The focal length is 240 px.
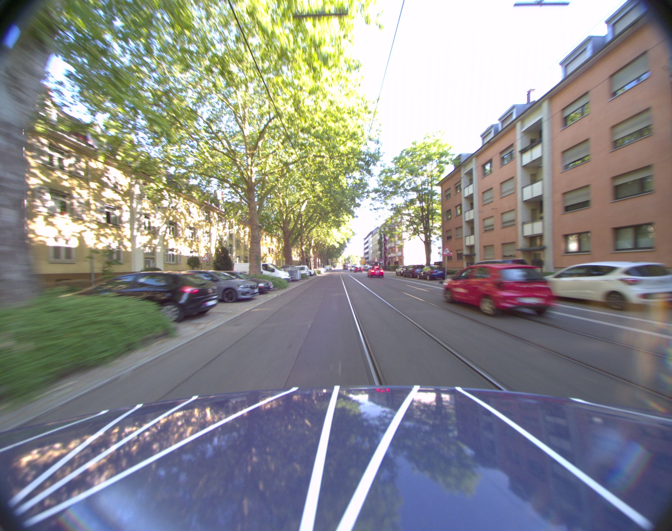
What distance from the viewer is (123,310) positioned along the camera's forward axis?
469 centimetres

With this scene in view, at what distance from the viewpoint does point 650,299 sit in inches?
271

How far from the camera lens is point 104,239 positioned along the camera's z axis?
17.8 m

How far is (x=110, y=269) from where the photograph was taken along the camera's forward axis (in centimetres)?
1545

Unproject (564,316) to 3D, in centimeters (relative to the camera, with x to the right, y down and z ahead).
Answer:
(523, 111, 544)

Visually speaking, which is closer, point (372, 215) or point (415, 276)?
point (415, 276)

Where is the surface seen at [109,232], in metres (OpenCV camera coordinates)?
(-17.68, -2.74, 18.29)

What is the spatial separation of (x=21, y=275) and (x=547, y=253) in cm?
2464

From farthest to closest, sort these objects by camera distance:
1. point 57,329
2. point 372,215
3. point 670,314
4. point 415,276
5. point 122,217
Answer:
point 372,215, point 415,276, point 122,217, point 670,314, point 57,329

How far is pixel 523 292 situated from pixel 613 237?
1398cm

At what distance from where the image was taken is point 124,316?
15.7 feet

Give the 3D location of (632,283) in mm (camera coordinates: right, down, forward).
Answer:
(8841, 468, 7072)

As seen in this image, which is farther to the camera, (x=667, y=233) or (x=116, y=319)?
(x=667, y=233)

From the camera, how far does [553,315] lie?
5423 mm

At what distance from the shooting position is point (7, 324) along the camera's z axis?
356 cm

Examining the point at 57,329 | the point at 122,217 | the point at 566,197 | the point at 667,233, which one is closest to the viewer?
the point at 57,329

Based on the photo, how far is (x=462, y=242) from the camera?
1161 inches

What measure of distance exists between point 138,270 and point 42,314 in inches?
810

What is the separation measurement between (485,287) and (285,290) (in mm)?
12799

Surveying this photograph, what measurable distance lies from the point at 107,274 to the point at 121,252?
501 centimetres

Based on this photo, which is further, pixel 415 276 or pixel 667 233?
pixel 415 276

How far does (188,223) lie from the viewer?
1106 inches

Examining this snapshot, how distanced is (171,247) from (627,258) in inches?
1400
